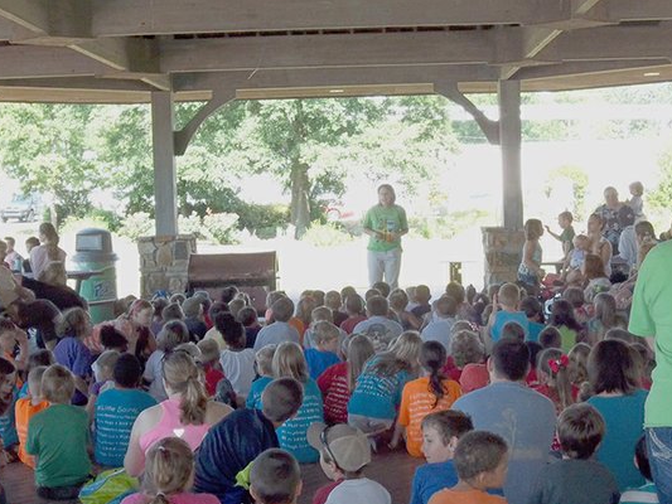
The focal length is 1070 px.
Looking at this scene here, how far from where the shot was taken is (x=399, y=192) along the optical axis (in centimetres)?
3083

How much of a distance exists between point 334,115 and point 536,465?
2522 centimetres

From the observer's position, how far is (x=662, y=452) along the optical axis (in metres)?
2.66

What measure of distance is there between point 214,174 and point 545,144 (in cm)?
1968

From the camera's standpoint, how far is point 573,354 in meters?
5.47

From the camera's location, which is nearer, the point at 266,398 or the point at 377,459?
the point at 266,398

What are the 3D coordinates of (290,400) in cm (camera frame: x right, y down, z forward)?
(-19, 62, 452)

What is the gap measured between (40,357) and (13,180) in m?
30.0

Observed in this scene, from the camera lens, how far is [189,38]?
1148 centimetres

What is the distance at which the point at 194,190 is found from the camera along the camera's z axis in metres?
29.3

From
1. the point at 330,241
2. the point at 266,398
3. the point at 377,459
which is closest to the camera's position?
the point at 266,398

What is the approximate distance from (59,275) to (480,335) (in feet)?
12.7

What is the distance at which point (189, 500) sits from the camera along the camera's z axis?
3.45 metres

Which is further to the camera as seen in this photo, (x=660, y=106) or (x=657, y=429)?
(x=660, y=106)

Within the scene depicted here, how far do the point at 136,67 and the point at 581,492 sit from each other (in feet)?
25.7

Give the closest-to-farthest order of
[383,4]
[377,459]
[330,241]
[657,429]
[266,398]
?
[657,429] < [266,398] < [377,459] < [383,4] < [330,241]

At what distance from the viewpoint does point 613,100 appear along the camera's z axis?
167 feet

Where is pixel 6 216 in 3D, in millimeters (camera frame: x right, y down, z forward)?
(-11174, -1221, 36405)

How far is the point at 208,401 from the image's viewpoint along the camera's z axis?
4990 millimetres

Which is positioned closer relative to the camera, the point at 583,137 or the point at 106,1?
the point at 106,1

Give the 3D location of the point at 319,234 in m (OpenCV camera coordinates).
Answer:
(-0.41, -0.43, 27.08)

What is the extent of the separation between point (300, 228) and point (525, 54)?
1920 cm

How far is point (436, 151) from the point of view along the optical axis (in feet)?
101
